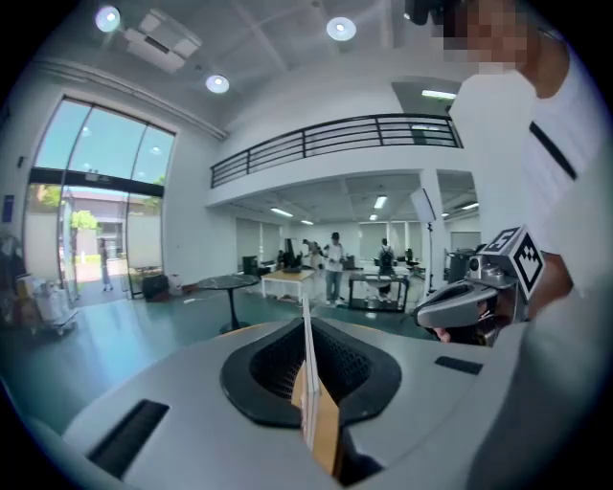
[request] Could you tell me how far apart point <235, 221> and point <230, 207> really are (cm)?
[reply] Approximately 50.3 centimeters.
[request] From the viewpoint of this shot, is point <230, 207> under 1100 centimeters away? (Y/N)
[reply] Y.
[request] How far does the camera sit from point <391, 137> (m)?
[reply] Approximately 1.893 meters.
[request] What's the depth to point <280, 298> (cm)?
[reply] Approximately 317.4 centimeters.
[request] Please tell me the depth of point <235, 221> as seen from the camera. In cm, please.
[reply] Approximately 455.3 centimeters.
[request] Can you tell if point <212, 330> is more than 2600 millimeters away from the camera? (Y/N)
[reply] N.
